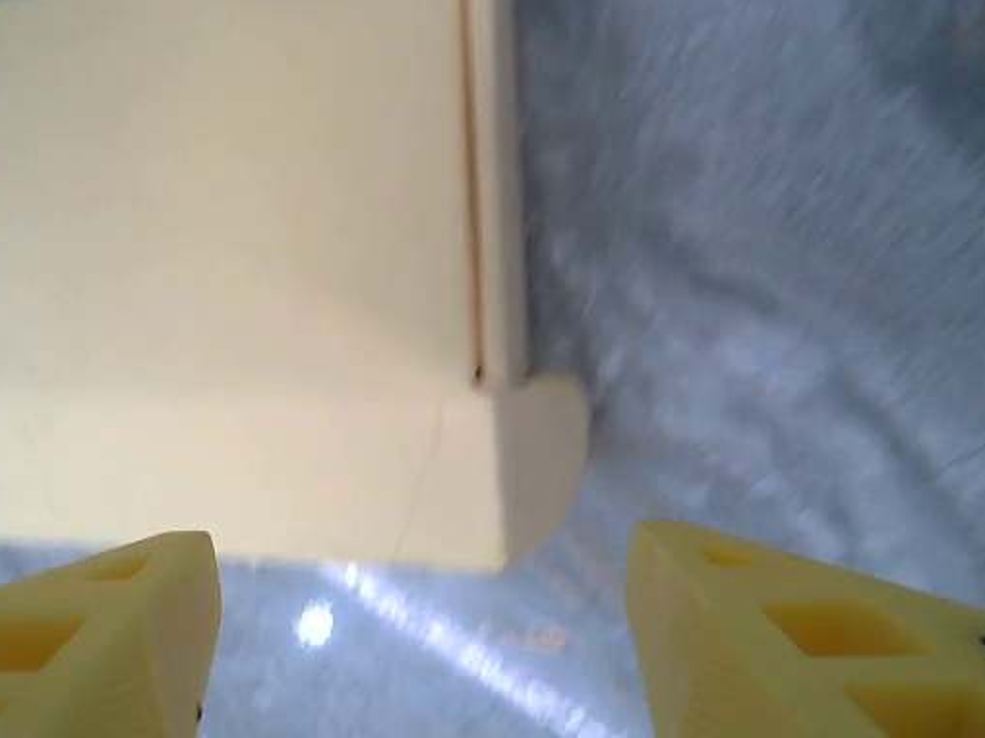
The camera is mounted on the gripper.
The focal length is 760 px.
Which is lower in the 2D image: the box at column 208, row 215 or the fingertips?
The fingertips.
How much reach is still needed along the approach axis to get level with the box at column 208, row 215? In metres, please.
0.093 metres.
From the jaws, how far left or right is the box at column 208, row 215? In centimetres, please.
Left by 4.8 centimetres.
